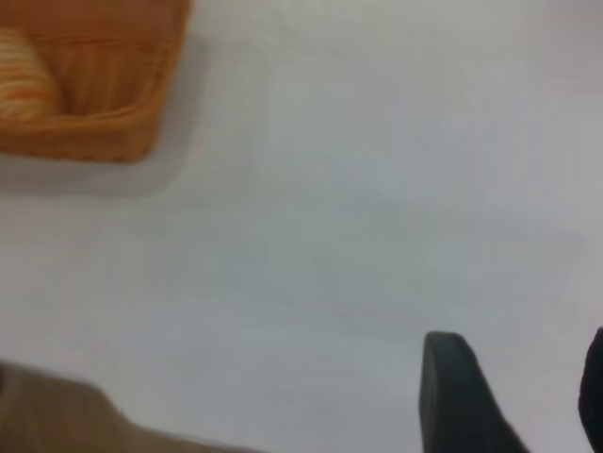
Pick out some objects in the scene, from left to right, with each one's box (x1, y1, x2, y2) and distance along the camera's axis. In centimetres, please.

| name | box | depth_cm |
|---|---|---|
| brown wicker basket | [0, 0, 190, 161] | 54.5 |
| brown object | [0, 365, 241, 453] | 39.8 |

